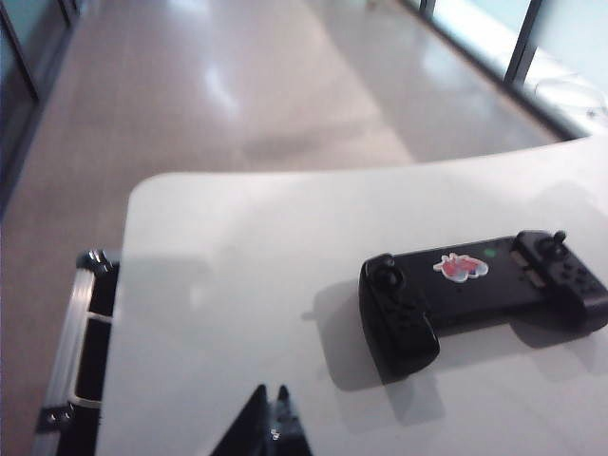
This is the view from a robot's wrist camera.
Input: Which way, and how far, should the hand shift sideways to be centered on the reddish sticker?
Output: Right: 147 mm
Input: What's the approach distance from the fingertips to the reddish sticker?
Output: 279 mm
